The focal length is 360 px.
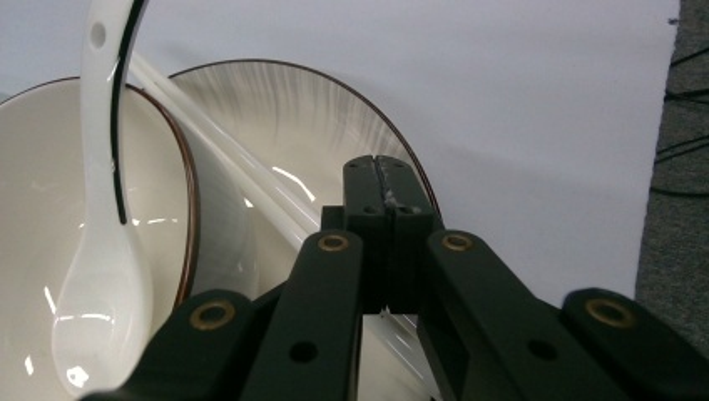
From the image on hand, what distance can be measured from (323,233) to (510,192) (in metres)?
0.085

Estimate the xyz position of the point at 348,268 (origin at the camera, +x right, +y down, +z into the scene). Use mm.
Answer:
(-1, 13, 69)

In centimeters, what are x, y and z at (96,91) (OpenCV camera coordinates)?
(-6.8, -2.9, 9.5)

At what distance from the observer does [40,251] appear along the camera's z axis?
0.131 meters

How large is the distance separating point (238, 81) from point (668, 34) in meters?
0.170

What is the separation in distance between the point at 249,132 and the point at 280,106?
0.021 metres

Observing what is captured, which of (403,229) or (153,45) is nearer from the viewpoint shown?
(403,229)

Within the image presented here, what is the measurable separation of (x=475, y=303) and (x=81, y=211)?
142mm

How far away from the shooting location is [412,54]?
0.167m

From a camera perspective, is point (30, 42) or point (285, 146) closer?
point (285, 146)

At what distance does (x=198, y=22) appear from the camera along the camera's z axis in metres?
0.215

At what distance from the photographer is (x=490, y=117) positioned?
146 mm

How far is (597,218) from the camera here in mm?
124

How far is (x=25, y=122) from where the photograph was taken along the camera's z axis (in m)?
0.114

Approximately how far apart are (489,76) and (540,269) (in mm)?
82

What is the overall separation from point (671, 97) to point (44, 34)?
1.068 meters

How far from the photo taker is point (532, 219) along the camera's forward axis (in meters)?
0.129

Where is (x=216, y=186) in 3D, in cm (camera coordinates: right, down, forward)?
(-3.5, -0.4, 9.3)

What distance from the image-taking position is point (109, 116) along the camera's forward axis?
9.6 cm

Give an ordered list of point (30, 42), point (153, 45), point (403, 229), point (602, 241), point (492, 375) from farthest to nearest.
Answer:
point (30, 42) → point (153, 45) → point (602, 241) → point (403, 229) → point (492, 375)

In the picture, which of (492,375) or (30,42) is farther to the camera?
(30,42)

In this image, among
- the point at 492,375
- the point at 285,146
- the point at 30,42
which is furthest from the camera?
the point at 30,42

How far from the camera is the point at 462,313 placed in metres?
0.061
